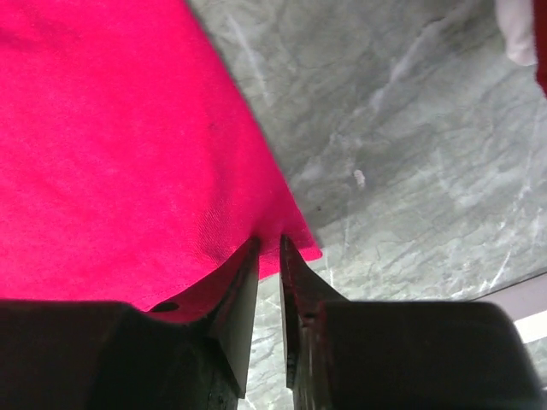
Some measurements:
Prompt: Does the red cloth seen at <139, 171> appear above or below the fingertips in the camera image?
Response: above

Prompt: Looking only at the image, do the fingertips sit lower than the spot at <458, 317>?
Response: no

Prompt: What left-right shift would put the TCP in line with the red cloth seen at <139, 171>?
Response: 4.7cm to the left

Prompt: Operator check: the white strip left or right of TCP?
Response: right

